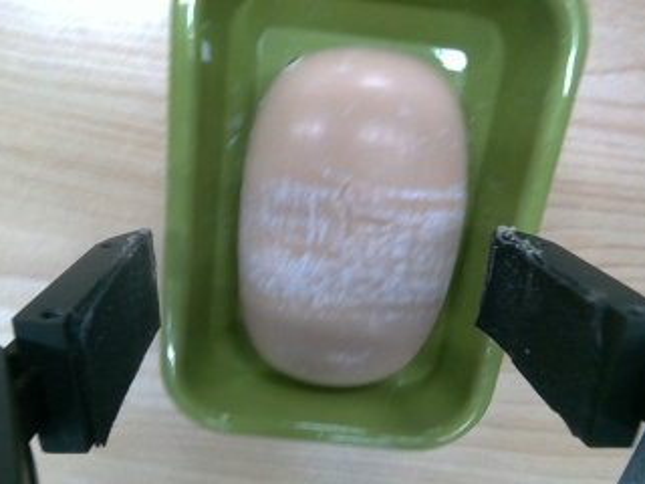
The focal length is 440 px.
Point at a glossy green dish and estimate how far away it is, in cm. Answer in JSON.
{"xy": [504, 45], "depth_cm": 11.2}
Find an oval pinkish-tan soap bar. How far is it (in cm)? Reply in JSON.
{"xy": [353, 194], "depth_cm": 10.3}
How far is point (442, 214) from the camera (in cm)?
10.6
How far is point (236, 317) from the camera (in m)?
0.13
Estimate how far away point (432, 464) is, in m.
0.17
